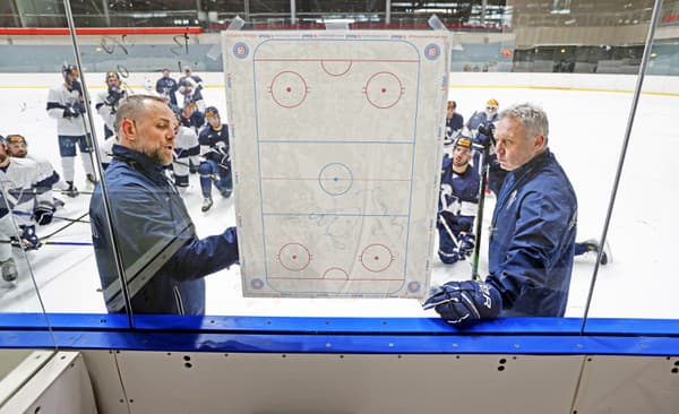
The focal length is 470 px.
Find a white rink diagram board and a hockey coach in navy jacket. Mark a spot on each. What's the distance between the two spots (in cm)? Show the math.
White rink diagram board: at (335, 158), depth ≈ 140.5 cm
Hockey coach in navy jacket: at (151, 220), depth ≈ 165.2 cm
Offset in the image plane ≈ 67.5 cm
Depth offset = 165.2 - 140.5 = 24.7 cm
Straight-line distance = √(offset in the image plane² + depth offset²) = √(67.5² + 24.7²) = 71.9 cm
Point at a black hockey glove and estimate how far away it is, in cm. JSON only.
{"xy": [465, 301], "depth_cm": 155.0}
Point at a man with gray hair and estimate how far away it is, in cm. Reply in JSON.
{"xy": [521, 230], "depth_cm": 176.6}
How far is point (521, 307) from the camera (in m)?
1.698
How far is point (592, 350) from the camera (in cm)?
148.0
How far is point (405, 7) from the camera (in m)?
1.287
